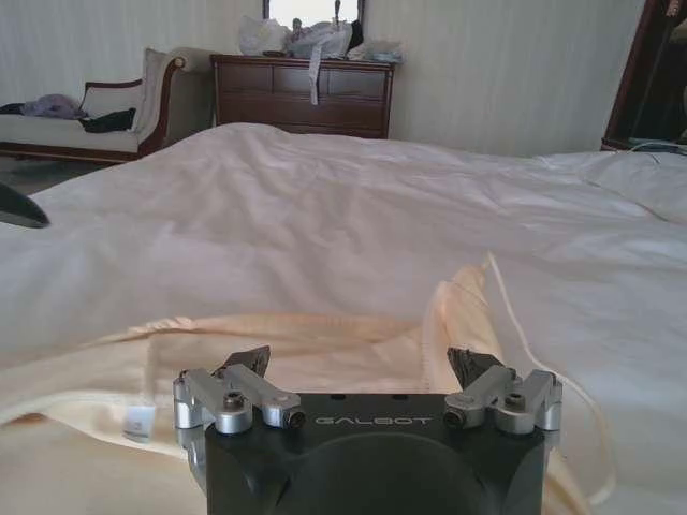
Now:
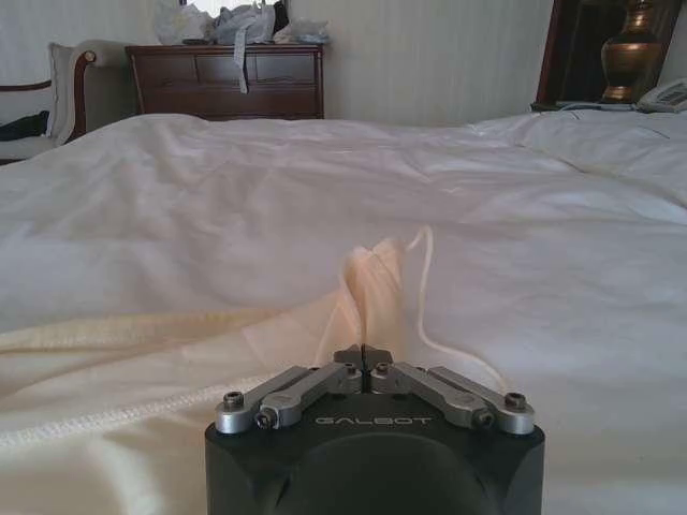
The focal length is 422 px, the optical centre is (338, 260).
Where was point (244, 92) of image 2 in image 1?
[314, 104]
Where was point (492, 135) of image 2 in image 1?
[564, 170]
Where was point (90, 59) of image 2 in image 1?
[179, 65]
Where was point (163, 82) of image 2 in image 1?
[241, 89]
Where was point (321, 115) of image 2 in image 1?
[386, 131]
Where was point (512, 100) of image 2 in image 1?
[581, 134]
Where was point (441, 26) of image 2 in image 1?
[514, 52]
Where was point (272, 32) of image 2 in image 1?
[347, 49]
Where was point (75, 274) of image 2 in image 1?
[222, 271]
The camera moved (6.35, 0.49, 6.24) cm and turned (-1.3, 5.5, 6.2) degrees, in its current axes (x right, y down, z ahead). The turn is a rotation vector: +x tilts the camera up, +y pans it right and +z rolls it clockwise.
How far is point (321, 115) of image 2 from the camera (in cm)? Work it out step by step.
Match in image 1: (386, 131)
Lens distortion: small
With the camera's turn undone = (386, 131) rotated by (1.3, -5.5, -6.2) degrees = (331, 119)
Disparity in x = 331 - 321 = 10 px
Pixels from centre = 331 - 338 = -7 px
Depth = (focal length · move right - pixels from centre · move ahead) / disparity = (422 · 6.35 - (-7) · 6.24) / 10 = (2679.7 - (-43.68)) / 10 = 2723.38 / 10 = 272.3 cm
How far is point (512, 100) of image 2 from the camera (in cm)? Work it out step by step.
Match in image 1: (581, 134)
Lens distortion: small
With the camera's turn undone = (581, 134) rotated by (1.3, -5.5, -6.2) degrees = (517, 107)
Disparity in y = 107 - 100 = 7 px, too small to triangulate
Depth by eye ≈ 313.3 cm
